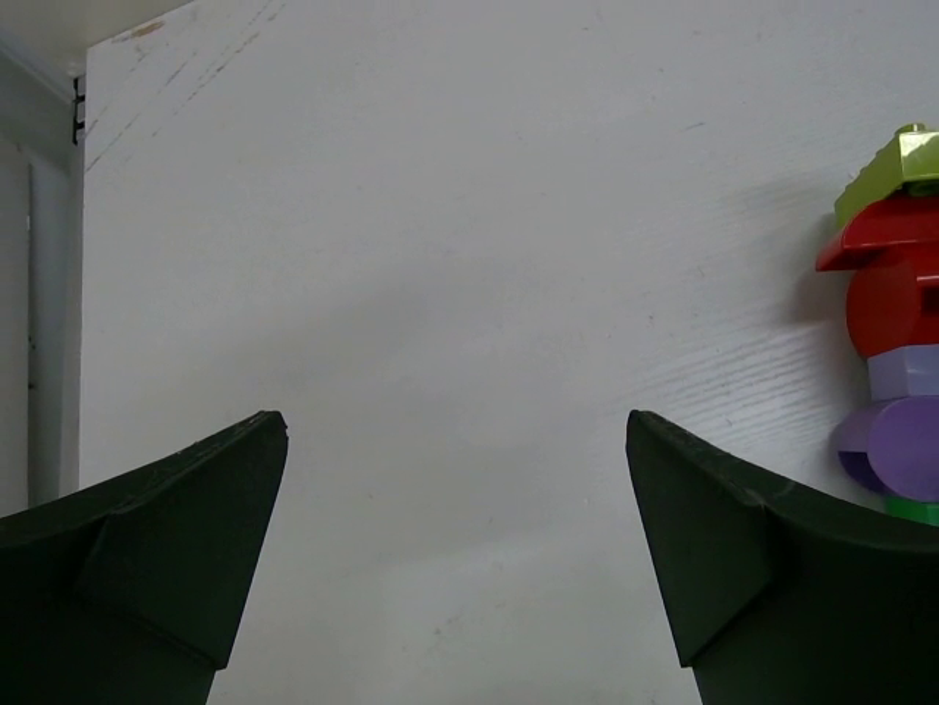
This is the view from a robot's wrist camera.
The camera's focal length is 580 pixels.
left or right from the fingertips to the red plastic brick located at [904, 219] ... right
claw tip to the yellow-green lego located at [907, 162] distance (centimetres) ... 20
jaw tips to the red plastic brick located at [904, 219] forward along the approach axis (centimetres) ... 10
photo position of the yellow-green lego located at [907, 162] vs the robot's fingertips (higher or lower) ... higher
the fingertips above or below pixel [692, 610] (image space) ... above
